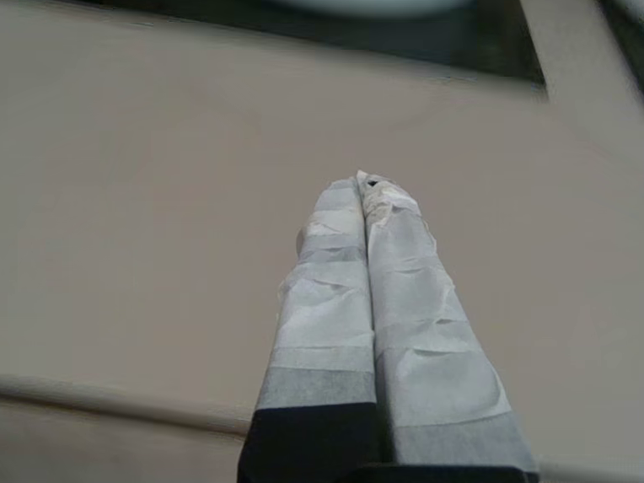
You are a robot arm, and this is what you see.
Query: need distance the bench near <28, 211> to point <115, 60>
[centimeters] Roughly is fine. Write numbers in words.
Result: Twelve centimetres.
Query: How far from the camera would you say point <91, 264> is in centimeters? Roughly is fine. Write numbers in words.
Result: Twenty-three centimetres.
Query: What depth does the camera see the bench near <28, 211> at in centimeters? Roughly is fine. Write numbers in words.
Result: Twenty-four centimetres.
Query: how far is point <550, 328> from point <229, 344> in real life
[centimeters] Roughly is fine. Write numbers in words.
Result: Fourteen centimetres.
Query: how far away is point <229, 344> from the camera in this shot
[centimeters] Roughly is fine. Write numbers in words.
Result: Twenty-two centimetres.
